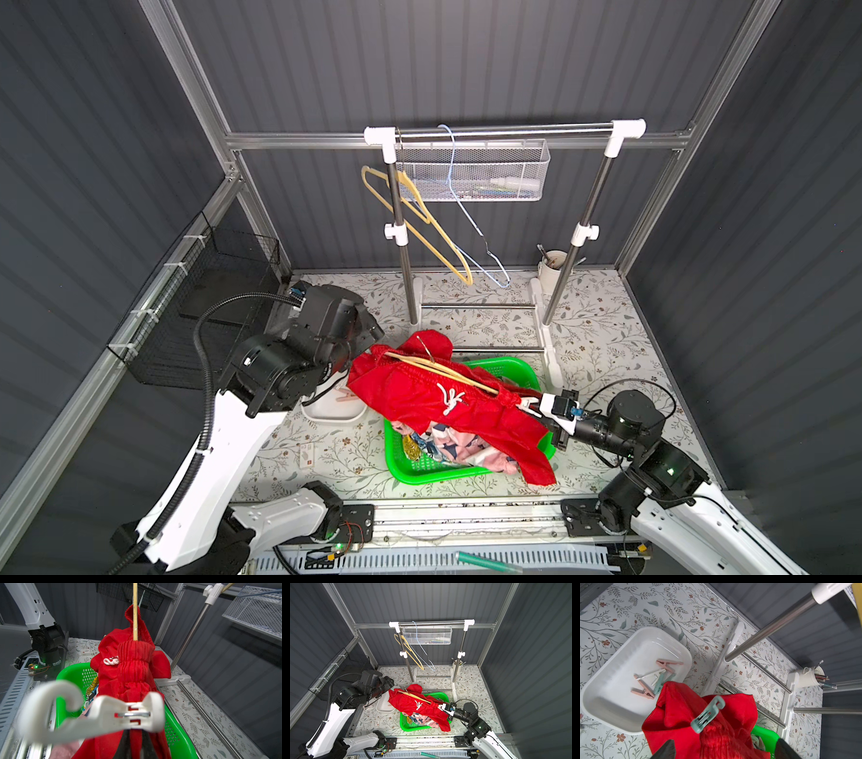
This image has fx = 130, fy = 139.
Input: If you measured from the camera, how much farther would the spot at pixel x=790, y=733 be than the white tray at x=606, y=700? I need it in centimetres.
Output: 27.4
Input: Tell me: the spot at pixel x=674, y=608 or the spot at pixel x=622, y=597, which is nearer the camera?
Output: spot at pixel x=622, y=597
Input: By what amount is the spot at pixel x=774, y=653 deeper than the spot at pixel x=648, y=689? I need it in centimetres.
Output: 29.5
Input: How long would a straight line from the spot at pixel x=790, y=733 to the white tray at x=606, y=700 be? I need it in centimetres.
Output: 69.9
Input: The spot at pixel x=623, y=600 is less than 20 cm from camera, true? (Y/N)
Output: N
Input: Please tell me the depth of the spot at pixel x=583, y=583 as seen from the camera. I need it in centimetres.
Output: 38.1
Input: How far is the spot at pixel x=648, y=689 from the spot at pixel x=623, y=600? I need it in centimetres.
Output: 26.1
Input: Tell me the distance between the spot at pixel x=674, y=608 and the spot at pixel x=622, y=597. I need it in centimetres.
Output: 14.8
